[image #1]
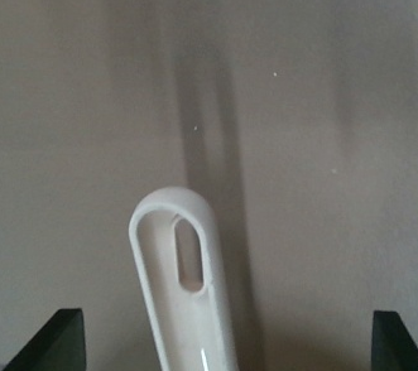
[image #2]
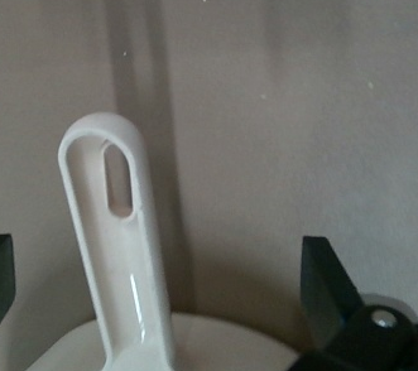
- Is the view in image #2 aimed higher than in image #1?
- no
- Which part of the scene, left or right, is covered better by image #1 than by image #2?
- left
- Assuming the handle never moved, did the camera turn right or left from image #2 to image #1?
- left
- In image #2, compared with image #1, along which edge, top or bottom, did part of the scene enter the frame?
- bottom
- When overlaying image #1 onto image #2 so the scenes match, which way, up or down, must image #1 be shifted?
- up
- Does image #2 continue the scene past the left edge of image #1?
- no
